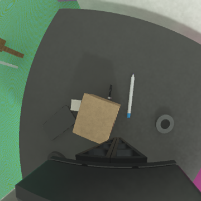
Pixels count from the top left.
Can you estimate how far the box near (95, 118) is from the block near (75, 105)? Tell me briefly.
Best guess: 10.1 centimetres.
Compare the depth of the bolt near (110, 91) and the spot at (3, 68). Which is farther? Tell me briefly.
The spot at (3, 68), it's more distant.
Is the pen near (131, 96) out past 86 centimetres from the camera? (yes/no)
No
